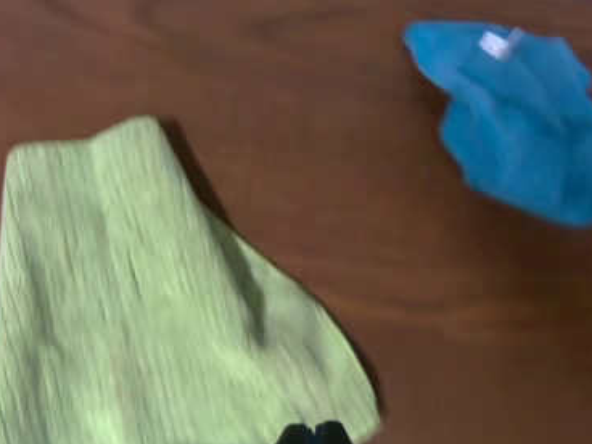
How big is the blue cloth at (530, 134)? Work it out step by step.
Actual size ~ 19.8 cm
Endpoints: (470, 23), (580, 226)
Size in the image = sqrt((580 - 470)**2 + (226 - 23)**2) = 231 px
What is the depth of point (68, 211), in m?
0.393
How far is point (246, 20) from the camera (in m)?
0.470
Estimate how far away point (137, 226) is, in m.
0.399
